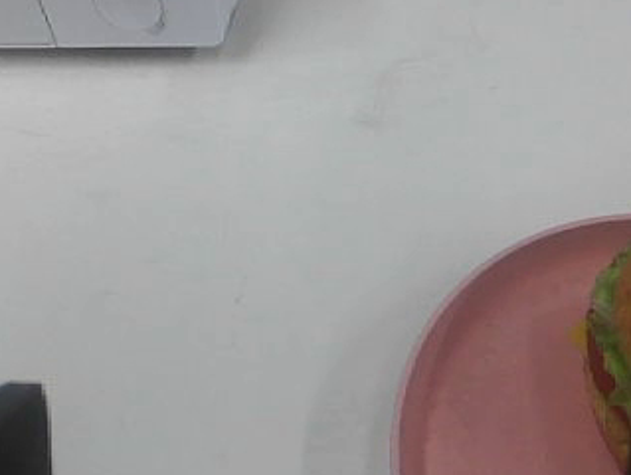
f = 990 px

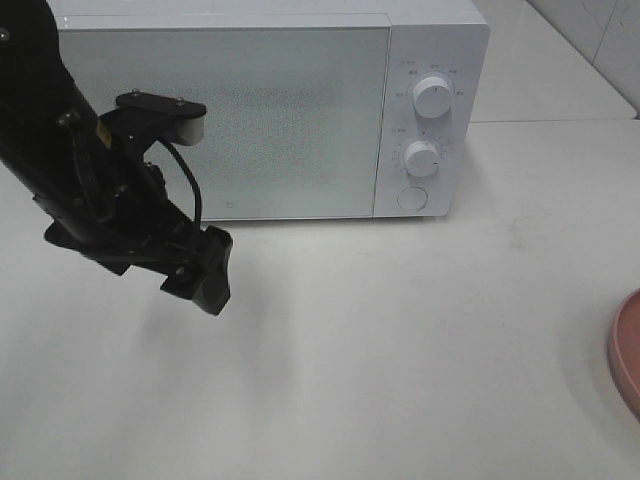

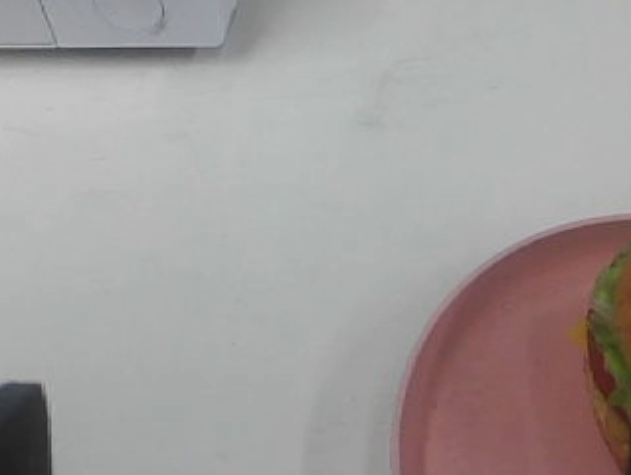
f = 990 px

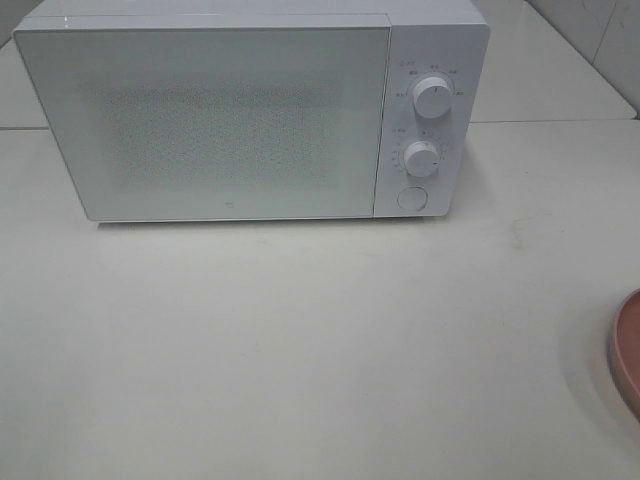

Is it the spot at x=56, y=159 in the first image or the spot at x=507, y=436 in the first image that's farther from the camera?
The spot at x=56, y=159 in the first image is farther.

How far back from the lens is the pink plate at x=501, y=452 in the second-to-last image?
About 0.375 metres.

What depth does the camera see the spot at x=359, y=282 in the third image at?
0.440 metres.

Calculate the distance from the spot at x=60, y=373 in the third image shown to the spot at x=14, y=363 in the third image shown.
roughly 0.022 metres

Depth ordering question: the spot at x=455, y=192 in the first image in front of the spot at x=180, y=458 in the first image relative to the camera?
No

